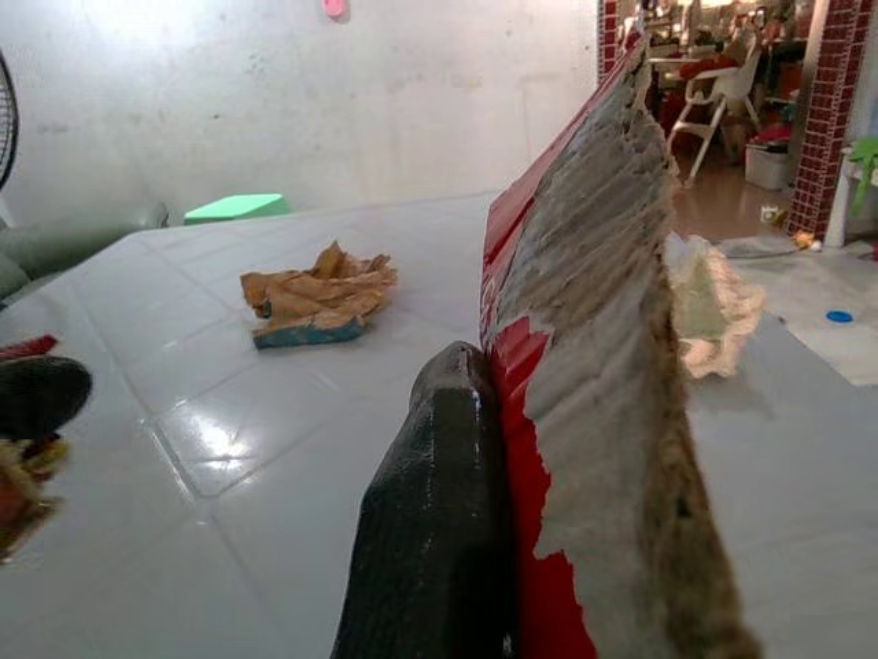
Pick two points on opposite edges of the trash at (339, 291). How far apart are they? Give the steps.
Real size ≈ 13.1 cm
Endpoints: (252, 310), (396, 279)
Apparent size = √((396 − 252)² + (310 − 279)²) = 147 px
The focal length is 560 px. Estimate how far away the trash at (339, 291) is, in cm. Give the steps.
Depth = focal length × real size ÷ apparent size = 560 × 13.1 ÷ 147 = 49.9 cm
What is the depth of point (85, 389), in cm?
19.9
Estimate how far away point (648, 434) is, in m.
0.065
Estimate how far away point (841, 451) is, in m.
0.284
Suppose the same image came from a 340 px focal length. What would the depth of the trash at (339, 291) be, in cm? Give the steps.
Depth = focal length × real size ÷ apparent size = 340 × 13.1 ÷ 147 = 30.3 cm
